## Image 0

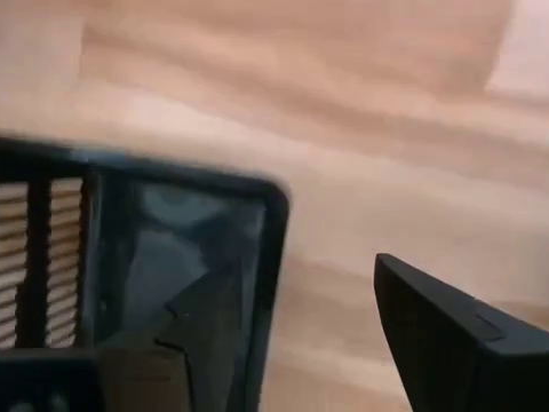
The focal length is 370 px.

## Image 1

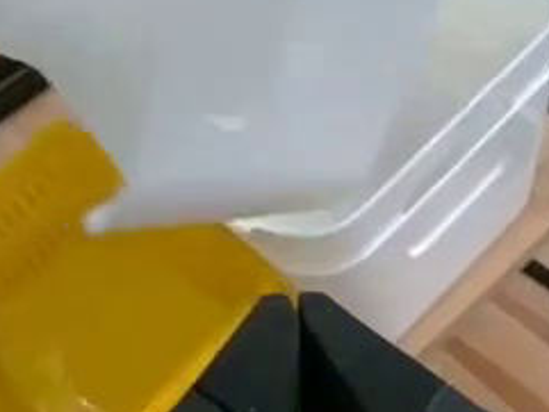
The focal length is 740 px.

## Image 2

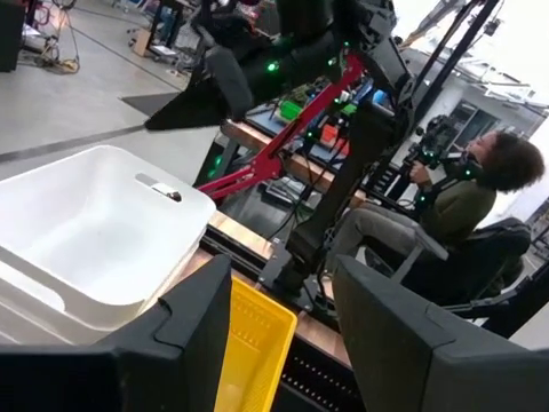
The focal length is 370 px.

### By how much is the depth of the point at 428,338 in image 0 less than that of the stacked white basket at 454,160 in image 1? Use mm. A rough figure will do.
183 millimeters

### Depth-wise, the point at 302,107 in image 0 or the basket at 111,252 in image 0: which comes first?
The point at 302,107 in image 0

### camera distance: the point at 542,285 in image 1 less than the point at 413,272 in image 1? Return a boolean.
False

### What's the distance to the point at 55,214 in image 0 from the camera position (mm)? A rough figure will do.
160 millimeters

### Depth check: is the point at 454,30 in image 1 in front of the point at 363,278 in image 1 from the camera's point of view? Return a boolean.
False

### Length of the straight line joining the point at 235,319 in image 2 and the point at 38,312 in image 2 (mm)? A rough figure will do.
198 millimeters

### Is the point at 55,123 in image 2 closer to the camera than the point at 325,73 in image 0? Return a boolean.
False

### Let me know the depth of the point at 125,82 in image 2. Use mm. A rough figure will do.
4183 millimeters

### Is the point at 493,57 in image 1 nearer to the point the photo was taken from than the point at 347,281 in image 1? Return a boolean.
False

